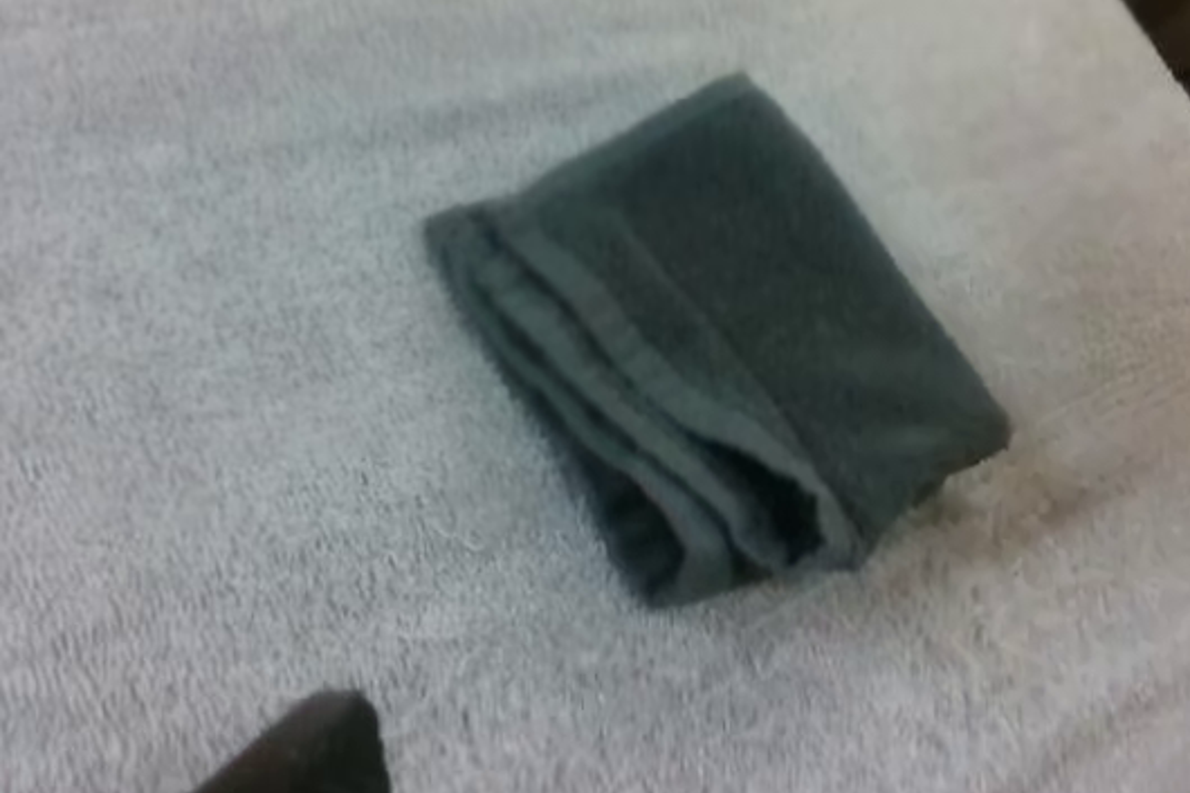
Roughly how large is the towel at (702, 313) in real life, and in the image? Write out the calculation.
True span ≈ 14.9 cm
Edge pixels: (600, 147), (855, 563)
Apparent span = √((855 − 600)² + (563 − 147)²) = 488 px
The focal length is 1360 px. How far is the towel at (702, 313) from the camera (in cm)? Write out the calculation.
Depth = focal length × true span ÷ apparent span = 1360 × 14.9 ÷ 488 = 41.5 cm
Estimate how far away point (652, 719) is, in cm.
38.7
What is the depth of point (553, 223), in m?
0.404
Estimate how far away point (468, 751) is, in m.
0.360
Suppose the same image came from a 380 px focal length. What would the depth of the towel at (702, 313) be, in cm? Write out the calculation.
Depth = focal length × true span ÷ apparent span = 380 × 14.9 ÷ 488 = 11.6 cm
